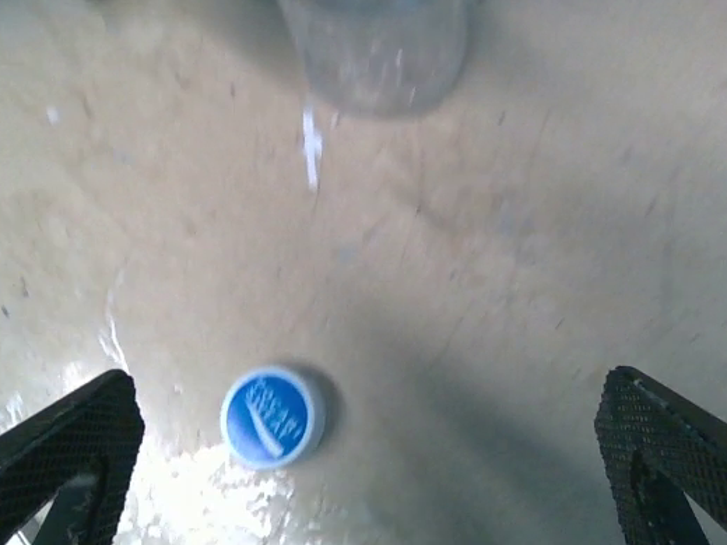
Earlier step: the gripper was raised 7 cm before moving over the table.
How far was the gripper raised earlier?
The gripper was raised 7 cm.
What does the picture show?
A scuffed, light brown surface with a small round blue-topped object on it, a clear container at the top edge, and two dark gripper fingers at the sides.
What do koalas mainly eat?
Koalas mainly eat eucalyptus leaves.
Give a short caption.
Gripper above a worn tabletop
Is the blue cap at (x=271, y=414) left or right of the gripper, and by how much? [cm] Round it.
Left: 3cm
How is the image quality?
The image is somewhat soft and blurry, with bright glare at the lower left.
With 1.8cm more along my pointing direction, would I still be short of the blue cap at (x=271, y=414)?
Yes
